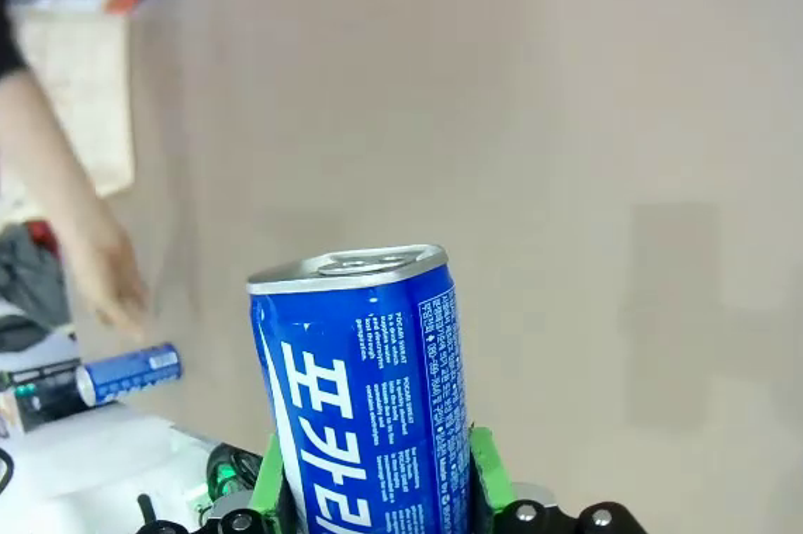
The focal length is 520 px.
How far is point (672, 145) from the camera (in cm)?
26.2
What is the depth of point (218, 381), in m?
0.593
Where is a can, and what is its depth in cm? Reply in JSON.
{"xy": [355, 328], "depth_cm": 10.0}
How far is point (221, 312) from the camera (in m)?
0.563
